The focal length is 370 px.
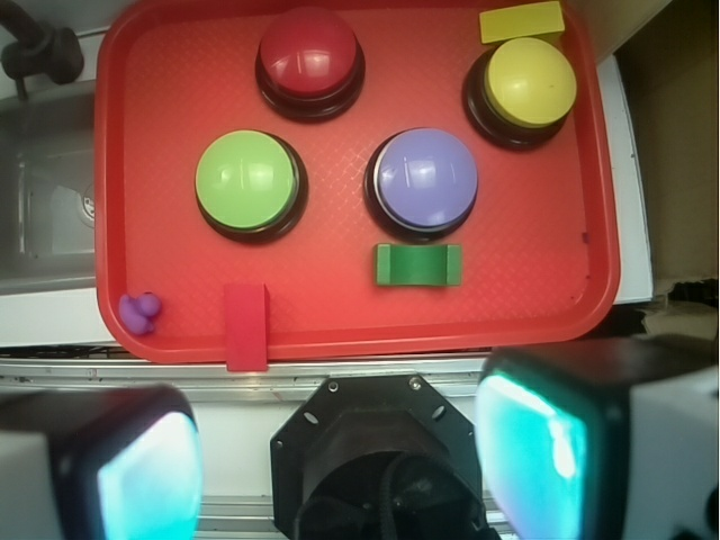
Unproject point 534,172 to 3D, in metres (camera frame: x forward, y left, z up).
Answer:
(0.299, -0.159, 0.085)

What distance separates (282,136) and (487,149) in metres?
0.166

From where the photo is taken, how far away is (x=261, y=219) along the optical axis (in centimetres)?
26.1

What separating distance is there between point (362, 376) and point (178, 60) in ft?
0.971

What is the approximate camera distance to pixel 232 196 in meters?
0.259

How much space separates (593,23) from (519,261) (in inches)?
8.19

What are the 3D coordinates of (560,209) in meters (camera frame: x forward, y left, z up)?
(0.298, -0.180, 0.054)

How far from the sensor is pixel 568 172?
0.300 m

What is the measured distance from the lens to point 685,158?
0.283m

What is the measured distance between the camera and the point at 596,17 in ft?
0.892

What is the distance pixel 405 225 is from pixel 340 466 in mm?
165

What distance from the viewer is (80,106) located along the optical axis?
11.62 inches

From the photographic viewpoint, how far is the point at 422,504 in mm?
182

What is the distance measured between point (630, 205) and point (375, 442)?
0.984 ft

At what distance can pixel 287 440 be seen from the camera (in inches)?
10.48

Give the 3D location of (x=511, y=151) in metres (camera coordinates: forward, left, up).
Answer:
(0.299, -0.139, 0.102)

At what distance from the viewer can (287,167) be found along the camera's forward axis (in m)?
0.261

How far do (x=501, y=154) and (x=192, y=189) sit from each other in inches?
9.88
